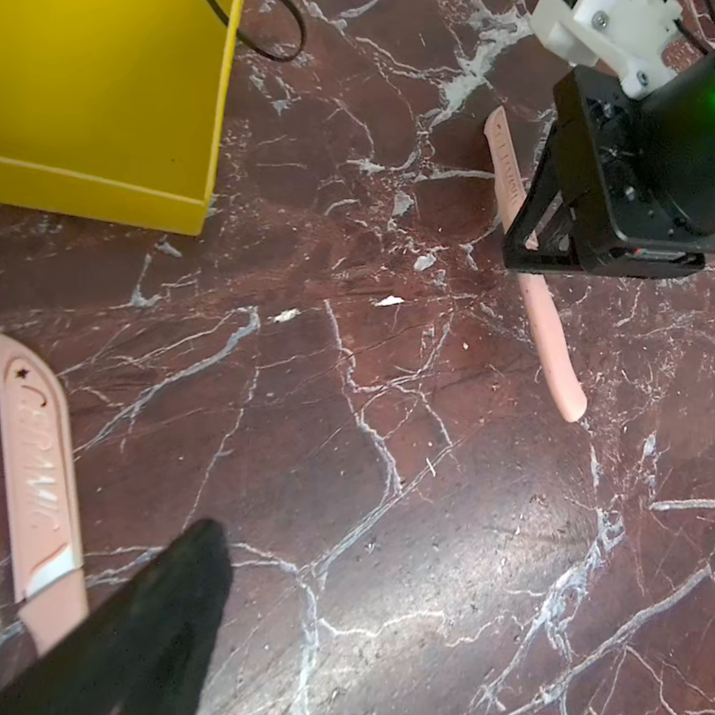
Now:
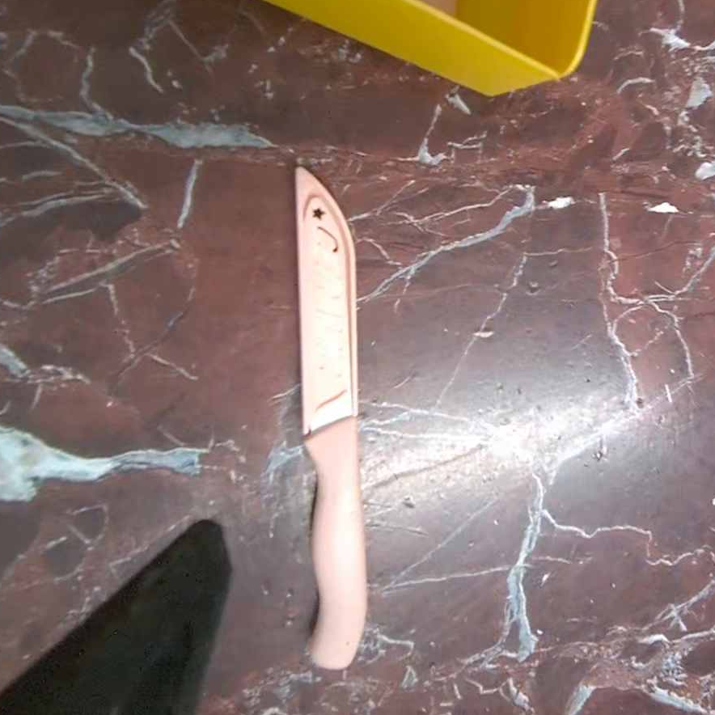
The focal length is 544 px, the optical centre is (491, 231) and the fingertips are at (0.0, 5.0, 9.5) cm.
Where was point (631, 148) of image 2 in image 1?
[347, 257]
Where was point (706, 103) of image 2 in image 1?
[410, 209]
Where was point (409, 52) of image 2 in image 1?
[95, 212]
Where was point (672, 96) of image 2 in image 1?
[378, 209]
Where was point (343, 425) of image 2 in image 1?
[64, 584]
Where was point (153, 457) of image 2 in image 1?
out of view
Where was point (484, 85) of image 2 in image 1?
[184, 227]
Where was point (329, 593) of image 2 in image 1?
out of view
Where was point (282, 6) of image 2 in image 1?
out of view
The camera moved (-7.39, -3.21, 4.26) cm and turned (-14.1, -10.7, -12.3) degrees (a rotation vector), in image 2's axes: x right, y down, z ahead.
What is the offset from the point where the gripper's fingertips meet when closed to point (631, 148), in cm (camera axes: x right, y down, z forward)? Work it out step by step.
In image 1: (347, 257)
Lens distortion: small
Without the rotation = (347, 257) rotated by (14.1, 10.7, 12.3) degrees = (462, 103)
Disparity in x = 462 − 631 = -169 px
Pixels from centre = 462 − 491 = -29 px
Depth = (focal length × move right − pixels from centre × move ahead) / disparity = (544 × (-7.39) − (-29) × 4.26) / (-169) = (-4020.16 − (-123.54)) / (-169) = -3896.62 / (-169) = 23.1 cm
Right of the camera ≈ 5.9 cm
Down from the camera ≈ -3.3 cm
Offset = (right, down, depth) − fingertips = (5.9, -3.3, 23.1) − (0.0, 5.0, 9.5) = (5.9, -8.3, 13.6) cm
Is that point where the fingertips would close? no
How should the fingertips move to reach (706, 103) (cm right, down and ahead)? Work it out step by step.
In image 1: (410, 209)
Lens distortion: small
Without the rotation = (410, 209) rotated by (14.1, 10.7, 12.3) degrees = (532, 66)
Disparity in x = 532 − 706 = -174 px
Pixels from centre = 532 − 491 = 41 px
Depth = (focal length × move right − pixels from centre × move ahead) / disparity = (544 × (-7.39) − 41 × 4.26) / (-174) = (-4020.16 − 174.66) / (-174) = -4194.82 / (-174) = 24.1 cm
Right of the camera ≈ 9.5 cm
Down from the camera ≈ -5.3 cm
Offset = (right, down, depth) − fingertips = (9.5, -5.3, 24.1) − (0.0, 5.0, 9.5) = (9.5, -10.3, 14.6) cm
Is that point where the fingertips would close? no
